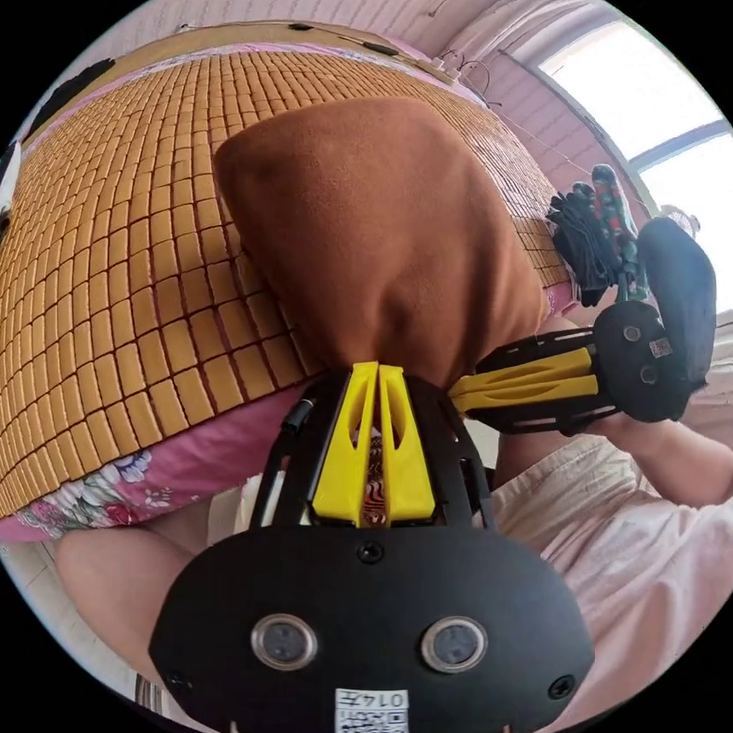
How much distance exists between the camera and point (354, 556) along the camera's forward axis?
1.78 inches

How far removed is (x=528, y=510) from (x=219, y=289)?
322mm

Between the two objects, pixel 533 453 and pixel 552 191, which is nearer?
pixel 533 453

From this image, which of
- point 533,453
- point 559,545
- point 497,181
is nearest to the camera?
point 559,545

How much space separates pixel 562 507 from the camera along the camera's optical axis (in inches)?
5.97

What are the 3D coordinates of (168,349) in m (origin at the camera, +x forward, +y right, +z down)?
(0.132, -0.136, -0.011)

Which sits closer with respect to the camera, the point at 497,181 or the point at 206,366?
the point at 206,366

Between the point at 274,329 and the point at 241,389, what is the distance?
0.048 m

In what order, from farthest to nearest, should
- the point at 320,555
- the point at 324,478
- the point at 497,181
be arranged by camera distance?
1. the point at 497,181
2. the point at 324,478
3. the point at 320,555

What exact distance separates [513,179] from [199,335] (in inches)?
25.65

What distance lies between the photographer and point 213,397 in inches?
5.56

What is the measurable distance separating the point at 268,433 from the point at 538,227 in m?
0.586

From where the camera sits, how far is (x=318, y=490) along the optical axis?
6.6 cm

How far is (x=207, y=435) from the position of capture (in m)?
0.138

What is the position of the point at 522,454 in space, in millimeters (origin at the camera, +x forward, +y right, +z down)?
(231, 179, 103)

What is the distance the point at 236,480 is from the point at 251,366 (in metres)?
0.086

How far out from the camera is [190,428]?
133 millimetres

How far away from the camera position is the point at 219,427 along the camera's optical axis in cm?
14.1

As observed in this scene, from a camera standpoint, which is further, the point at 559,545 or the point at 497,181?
the point at 497,181

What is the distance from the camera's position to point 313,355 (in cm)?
17.1

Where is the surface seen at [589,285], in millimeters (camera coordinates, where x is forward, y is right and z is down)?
(349, 465, -171)

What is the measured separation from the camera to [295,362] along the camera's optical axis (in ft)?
0.543

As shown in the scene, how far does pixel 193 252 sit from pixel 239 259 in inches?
1.55
